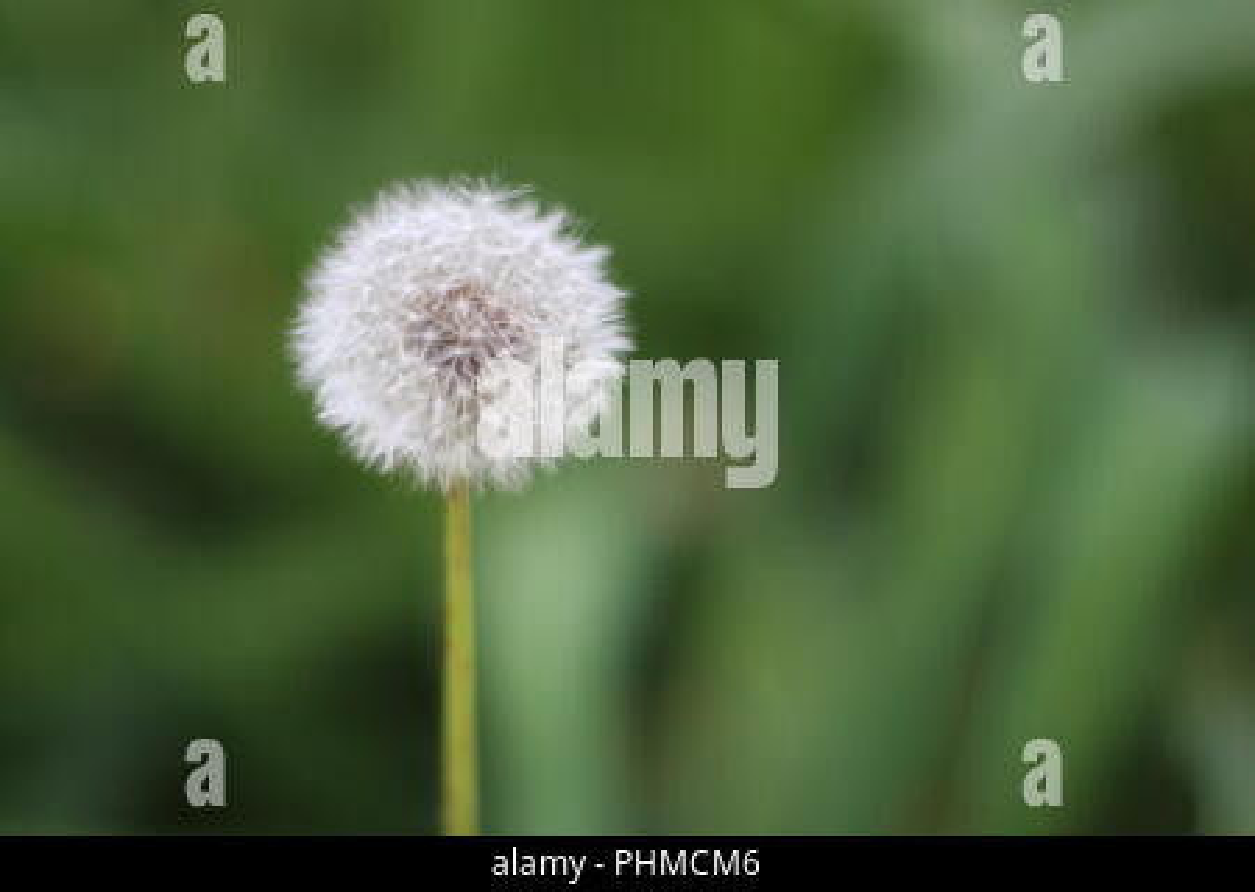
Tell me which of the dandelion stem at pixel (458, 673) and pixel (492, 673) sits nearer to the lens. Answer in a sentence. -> The closer one is the dandelion stem at pixel (458, 673).
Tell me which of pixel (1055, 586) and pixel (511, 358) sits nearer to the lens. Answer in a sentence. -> The closer one is pixel (511, 358).
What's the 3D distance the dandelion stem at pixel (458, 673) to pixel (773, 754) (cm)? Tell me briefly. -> Straight line: 13.9 cm.
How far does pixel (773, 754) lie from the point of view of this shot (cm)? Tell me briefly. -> About 44.0 cm.
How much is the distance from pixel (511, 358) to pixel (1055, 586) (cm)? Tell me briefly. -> About 15.5 cm, straight-line.
